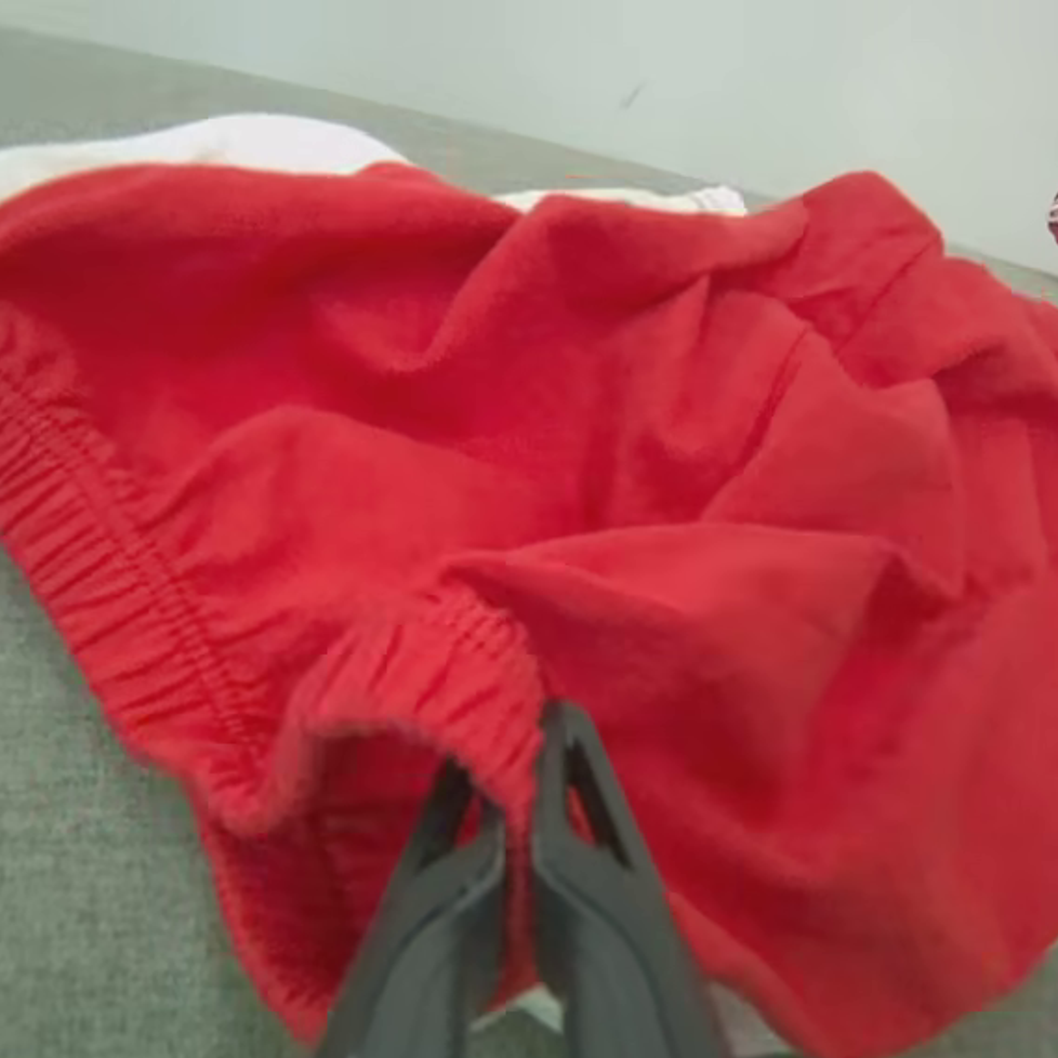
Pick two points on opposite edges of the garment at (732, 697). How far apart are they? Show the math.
True size ≈ 18.9 cm
Endpoints: (327, 125), (957, 1016)
Size in the image = √((957 − 327)² + (1016 − 125)²) = 1091 px
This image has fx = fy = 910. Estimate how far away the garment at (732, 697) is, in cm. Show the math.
Distance = focal length × true size / size in the image = 910 × 18.9 / 1091 = 15.8 cm
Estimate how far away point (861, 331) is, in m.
0.193
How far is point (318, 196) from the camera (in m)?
0.147
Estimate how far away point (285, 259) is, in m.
0.146
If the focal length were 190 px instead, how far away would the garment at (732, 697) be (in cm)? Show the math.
Distance = focal length × true size / size in the image = 190 × 18.9 / 1091 = 3.3 cm
